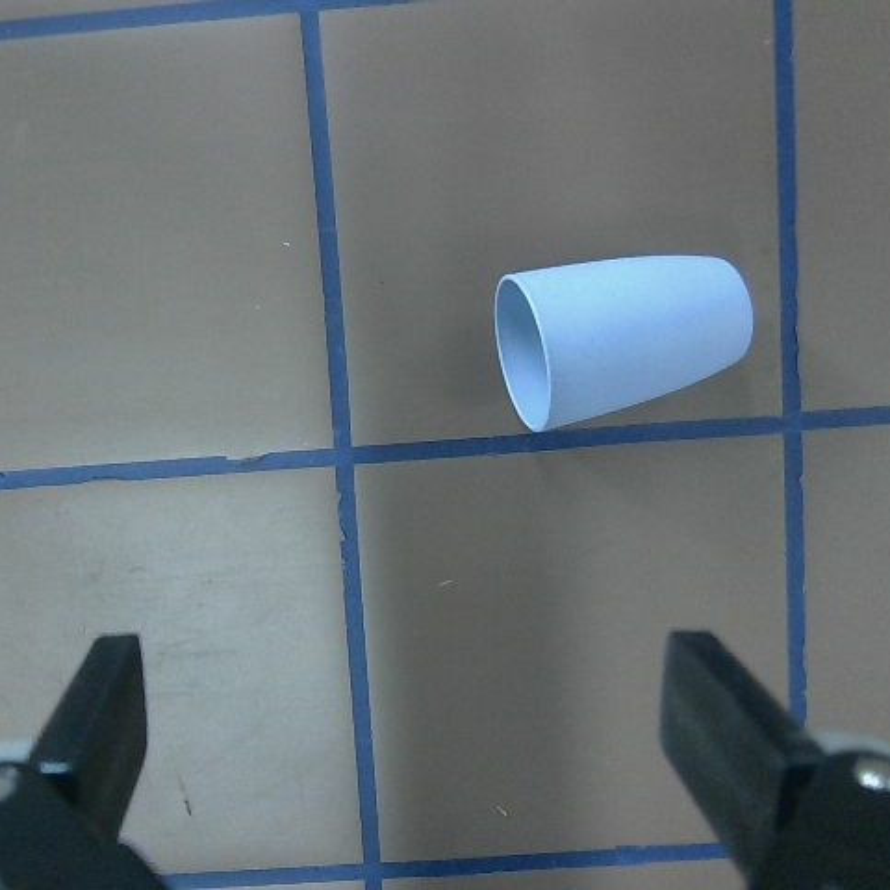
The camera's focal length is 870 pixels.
the cup located at x=607, y=334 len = 4.7 inches.
the cup located at x=607, y=334 grasp width = 2.7 inches.
depth to the cup located at x=607, y=334 = 15.3 inches.
